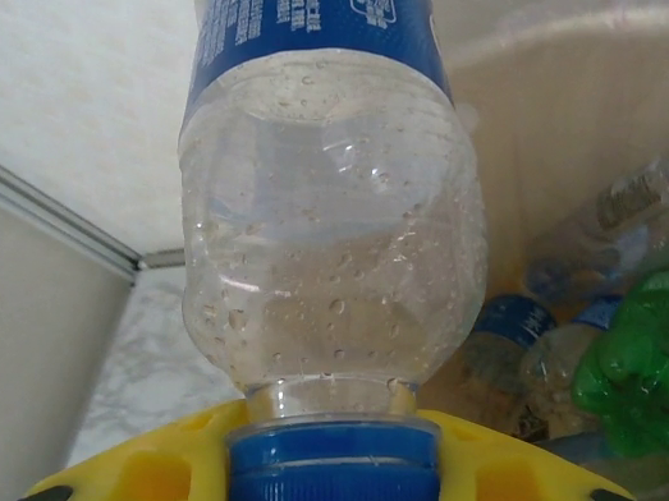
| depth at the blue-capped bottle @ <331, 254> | 6.9 centimetres |
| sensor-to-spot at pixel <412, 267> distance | 7.3 centimetres |
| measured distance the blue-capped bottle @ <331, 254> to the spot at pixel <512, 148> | 27.3 centimetres |
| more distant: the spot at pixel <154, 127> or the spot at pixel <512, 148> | the spot at pixel <154, 127> |
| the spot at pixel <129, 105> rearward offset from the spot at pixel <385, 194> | 44.4 centimetres |
